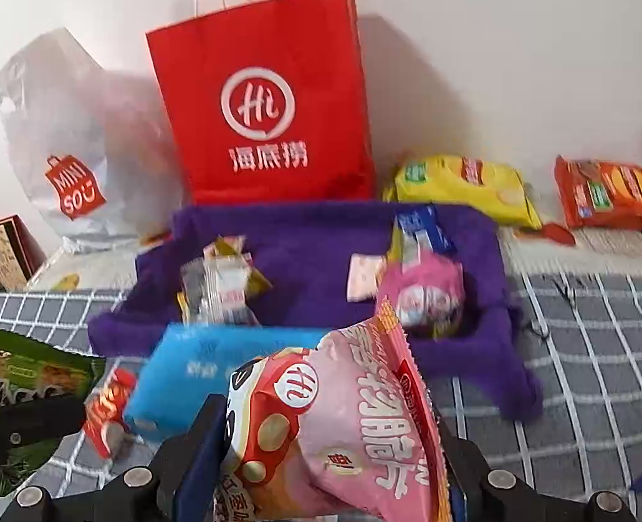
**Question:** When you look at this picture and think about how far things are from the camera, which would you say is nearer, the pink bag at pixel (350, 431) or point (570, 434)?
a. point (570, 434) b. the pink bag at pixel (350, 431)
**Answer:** b. the pink bag at pixel (350, 431)

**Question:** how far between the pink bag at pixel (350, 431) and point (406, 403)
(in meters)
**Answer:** 0.017 m

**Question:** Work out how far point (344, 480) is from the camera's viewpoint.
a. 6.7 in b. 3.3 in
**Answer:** b. 3.3 in

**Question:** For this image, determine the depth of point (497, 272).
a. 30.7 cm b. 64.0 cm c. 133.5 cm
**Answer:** a. 30.7 cm

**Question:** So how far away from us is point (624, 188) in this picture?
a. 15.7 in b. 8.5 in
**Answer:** a. 15.7 in

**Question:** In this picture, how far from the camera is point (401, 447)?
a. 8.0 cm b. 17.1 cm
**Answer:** a. 8.0 cm

